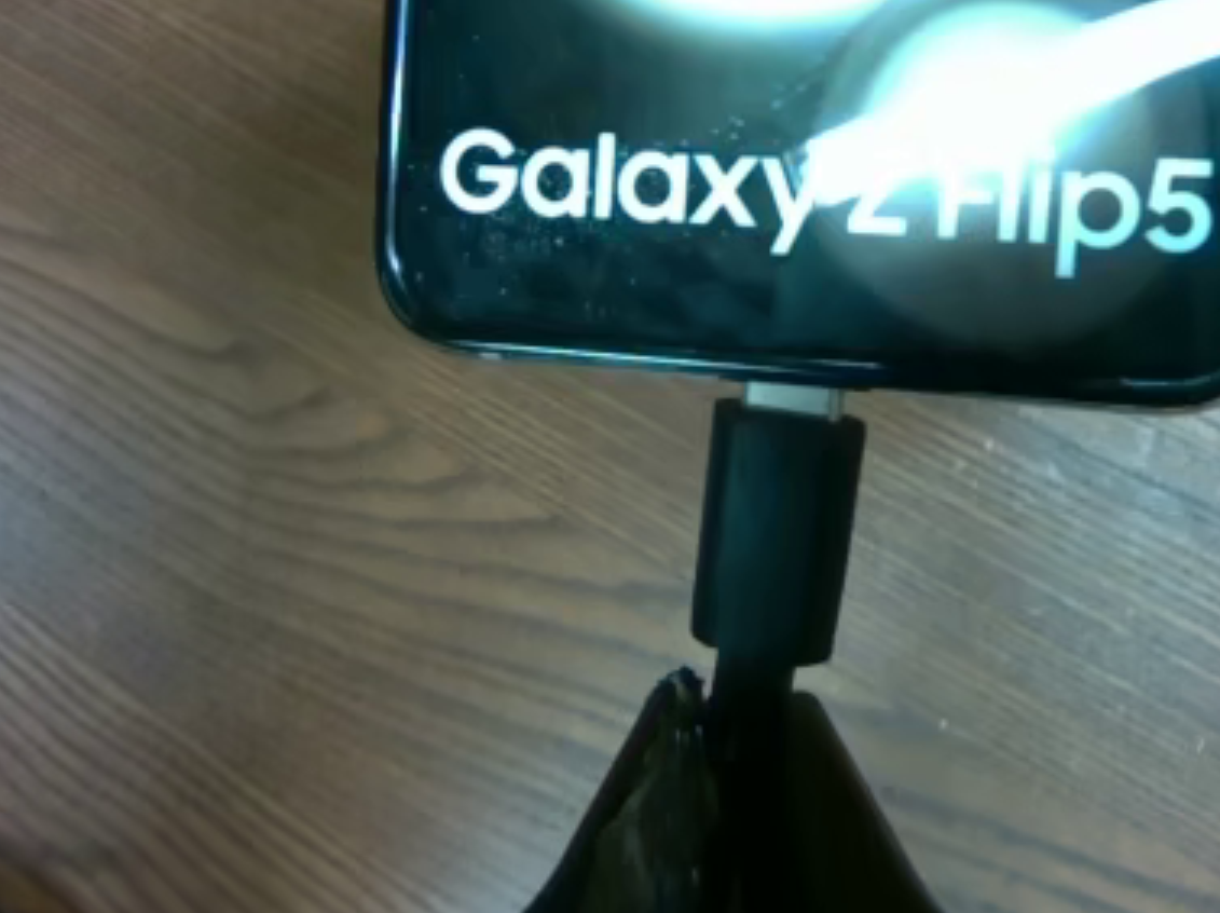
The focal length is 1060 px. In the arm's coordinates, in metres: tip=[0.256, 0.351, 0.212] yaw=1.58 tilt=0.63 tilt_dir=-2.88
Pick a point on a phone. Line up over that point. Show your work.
Phone: at (852, 37)
Going straight down, the gripper lands at: (902, 610)
Gap right in the picture: about 0.012 m (measured in the arm's xy plane; from this camera angle, the point appears left of the landing spot)
Gap up in the picture: about 0.053 m
Picture right, in the arm's axes = (cos(yaw), sin(yaw)) = (cos(1.58), sin(1.58)) = (-0.009, 1.000)
Picture up, in the arm's axes = (-sin(yaw), cos(yaw)) = (-1.000, -0.009)
Move = gap right * picture right + gap up * picture up = 0.012 * (-0.009, 1.000) + 0.053 * (-1.000, -0.009) = (-0.053, 0.012) m
Target = tip + move = (0.256, 0.351) + (-0.053, 0.012) = (0.203, 0.363) m
Length of the move = sqrt((-0.053)^2 + 0.012^2) = 0.054 m
Lined up before moving (within 0.02 m)? 0.054 >= 0.02, so no
